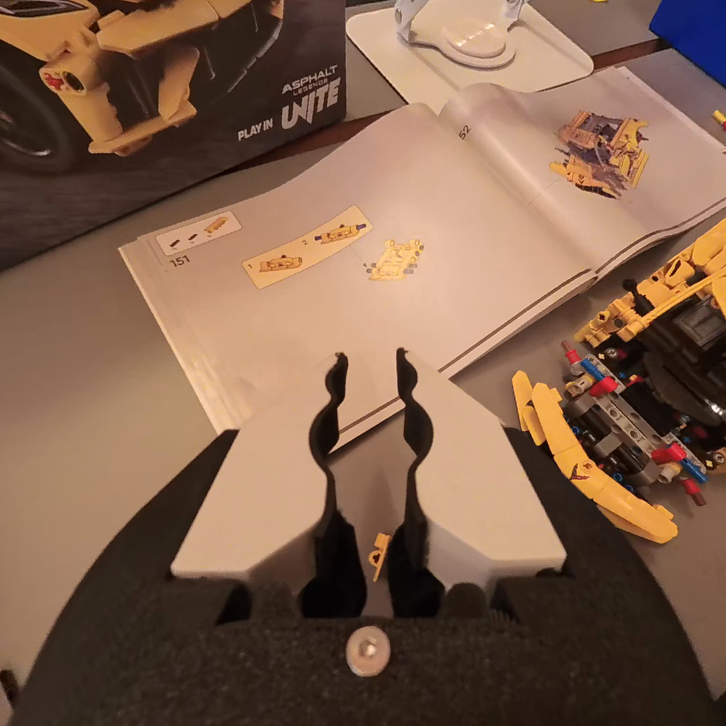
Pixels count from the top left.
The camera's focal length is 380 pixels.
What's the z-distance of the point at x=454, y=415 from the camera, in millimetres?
97 millimetres.

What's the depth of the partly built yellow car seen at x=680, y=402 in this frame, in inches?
Approximately 7.7 inches.

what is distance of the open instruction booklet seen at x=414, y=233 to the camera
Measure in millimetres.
Approximately 263 millimetres.

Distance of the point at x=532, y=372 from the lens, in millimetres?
245 millimetres from the camera.

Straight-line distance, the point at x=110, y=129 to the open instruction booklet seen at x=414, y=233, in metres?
Looks like 0.189 metres.

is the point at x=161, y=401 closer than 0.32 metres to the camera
Yes.

